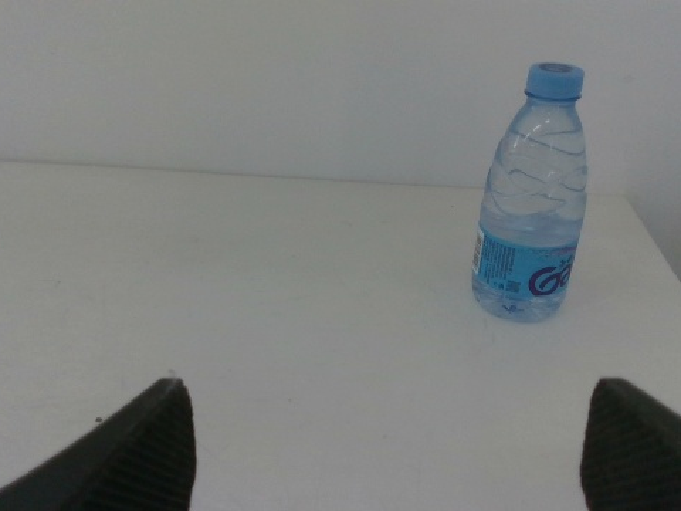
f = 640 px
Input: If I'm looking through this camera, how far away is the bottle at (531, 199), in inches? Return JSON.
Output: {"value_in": 15.2}
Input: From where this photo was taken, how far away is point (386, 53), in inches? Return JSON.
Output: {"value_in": 22.5}
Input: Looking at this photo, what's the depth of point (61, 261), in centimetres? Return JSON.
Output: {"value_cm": 48.1}
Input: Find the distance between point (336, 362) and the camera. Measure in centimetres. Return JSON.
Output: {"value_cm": 39.2}
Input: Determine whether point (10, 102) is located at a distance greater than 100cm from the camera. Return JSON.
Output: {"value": false}
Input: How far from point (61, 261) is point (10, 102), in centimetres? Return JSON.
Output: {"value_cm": 23.7}
